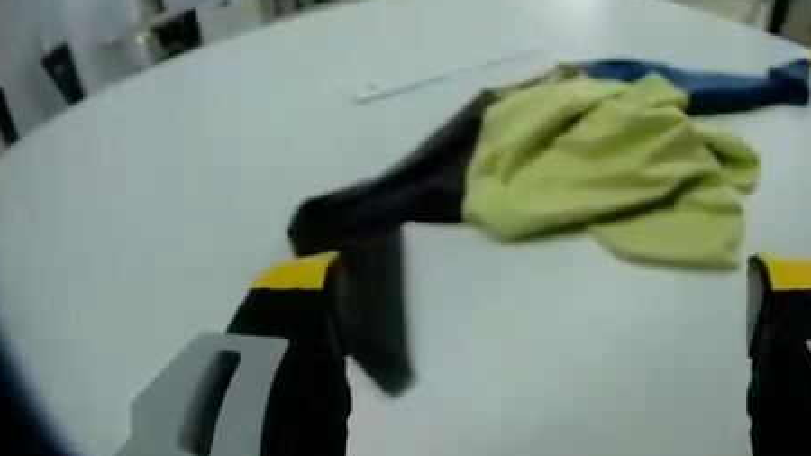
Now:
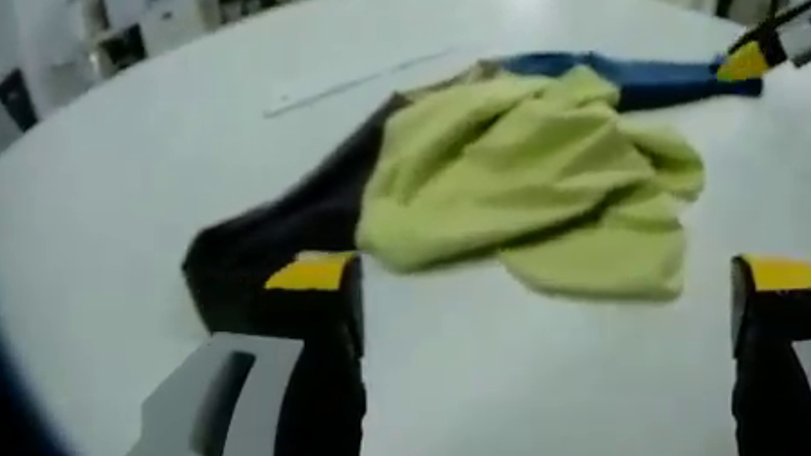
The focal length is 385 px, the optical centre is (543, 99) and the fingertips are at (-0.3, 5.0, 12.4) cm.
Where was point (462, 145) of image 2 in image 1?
[553, 136]
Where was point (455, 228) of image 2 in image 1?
[551, 205]
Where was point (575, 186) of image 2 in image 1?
[656, 173]
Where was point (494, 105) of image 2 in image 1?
[578, 104]
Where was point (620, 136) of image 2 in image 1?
[692, 134]
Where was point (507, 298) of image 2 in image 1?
[596, 266]
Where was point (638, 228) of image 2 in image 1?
[708, 211]
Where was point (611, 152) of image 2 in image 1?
[685, 147]
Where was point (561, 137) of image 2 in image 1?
[642, 132]
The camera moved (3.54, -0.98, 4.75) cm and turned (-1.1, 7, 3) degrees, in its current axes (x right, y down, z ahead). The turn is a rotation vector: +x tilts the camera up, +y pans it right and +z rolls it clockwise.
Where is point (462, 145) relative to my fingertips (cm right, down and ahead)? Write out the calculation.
Match in image 1: (553, 136)
Lens distortion: small
Without the rotation = (553, 136) rotated by (1.1, -7, -3) degrees = (508, 129)
Shift in x = 508 - 462 = 46 px
Pixels from centre = 508 - 543 = -35 px
Depth = (focal length · move right - pixels from centre · move ahead) / shift = (385 · 3.54 - (-35) · 4.75) / 46 = (1362.9 - (-166.25)) / 46 = 1529.15 / 46 = 33.2 cm
Right of the camera ≈ -7.2 cm
Down from the camera ≈ 4.0 cm
Offset = (right, down, depth) - fingertips = (-7.2, 4.0, 33.2) - (-0.3, 5.0, 12.4) = (-6.9, -1.0, 20.8) cm
Between the fingers? no
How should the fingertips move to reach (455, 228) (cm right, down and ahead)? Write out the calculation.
Match in image 1: (551, 205)
Lens distortion: too large to triangulate
Estimated depth ≈ 25.0 cm
Right of the camera ≈ -6.1 cm
Down from the camera ≈ 8.8 cm
Offset = (right, down, depth) - fingertips = (-6.1, 8.8, 25.0) - (-0.3, 5.0, 12.4) = (-5.8, 3.8, 12.6) cm
Between the fingers? no
